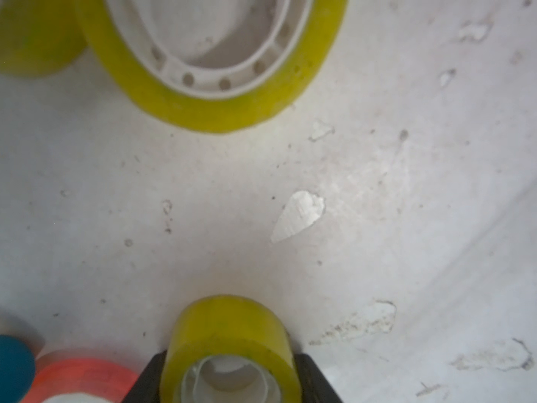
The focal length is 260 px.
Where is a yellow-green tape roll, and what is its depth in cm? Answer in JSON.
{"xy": [229, 384], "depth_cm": 9.6}
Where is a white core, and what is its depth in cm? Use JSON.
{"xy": [211, 46], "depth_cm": 6.0}
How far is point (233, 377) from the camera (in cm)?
9.7
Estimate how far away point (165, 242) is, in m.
0.080
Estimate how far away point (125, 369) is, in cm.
9.8
